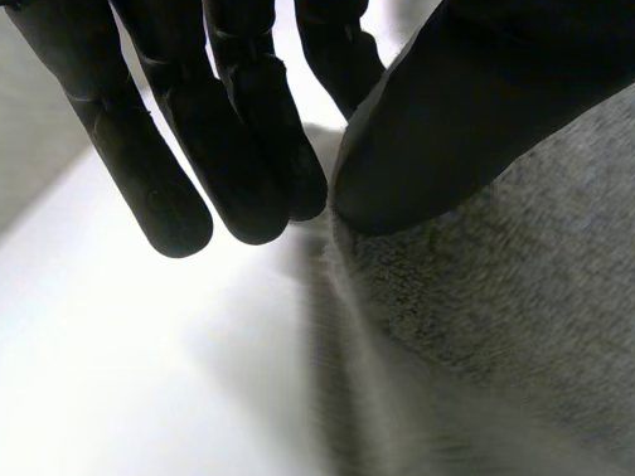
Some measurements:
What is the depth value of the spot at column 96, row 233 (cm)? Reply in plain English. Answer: About 50.2 centimeters.
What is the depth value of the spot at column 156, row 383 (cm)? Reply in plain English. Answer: About 34.3 centimeters.
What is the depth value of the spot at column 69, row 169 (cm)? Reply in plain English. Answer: About 63.9 centimeters.
